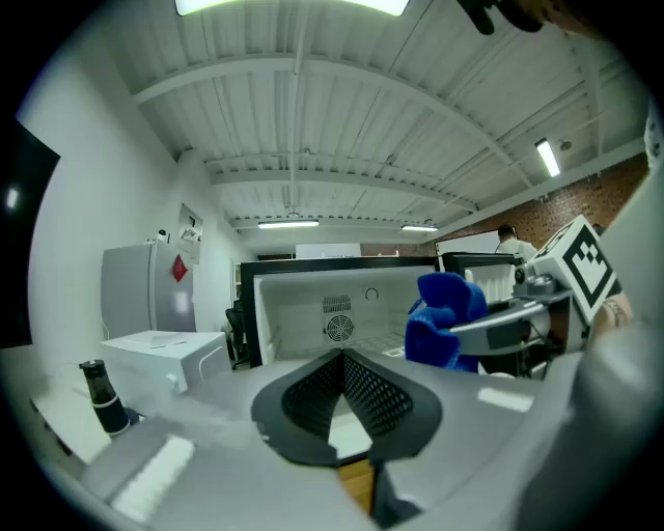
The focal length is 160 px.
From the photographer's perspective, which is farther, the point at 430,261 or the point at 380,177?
the point at 380,177

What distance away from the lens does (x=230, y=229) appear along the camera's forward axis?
10.171 feet

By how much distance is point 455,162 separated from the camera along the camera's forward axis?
5.914ft

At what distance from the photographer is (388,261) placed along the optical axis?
301mm

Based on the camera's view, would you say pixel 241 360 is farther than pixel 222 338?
Yes

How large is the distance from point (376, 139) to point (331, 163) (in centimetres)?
70.4

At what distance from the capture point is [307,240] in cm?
393.7

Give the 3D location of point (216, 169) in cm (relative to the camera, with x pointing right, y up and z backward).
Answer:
(-175.7, 146.0, -171.0)

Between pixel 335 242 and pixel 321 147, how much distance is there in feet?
8.15

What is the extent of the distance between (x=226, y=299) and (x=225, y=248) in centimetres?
104.1

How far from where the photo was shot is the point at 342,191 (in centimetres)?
268.8

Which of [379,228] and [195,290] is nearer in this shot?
[195,290]

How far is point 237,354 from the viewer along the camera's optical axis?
7.488 ft

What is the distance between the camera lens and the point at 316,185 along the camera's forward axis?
2.45m

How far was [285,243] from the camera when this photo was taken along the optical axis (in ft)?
12.80

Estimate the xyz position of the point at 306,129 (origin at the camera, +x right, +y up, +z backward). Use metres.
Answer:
(-0.345, 1.587, -1.397)

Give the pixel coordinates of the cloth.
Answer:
(442,317)

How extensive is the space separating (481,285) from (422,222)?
434.1 centimetres
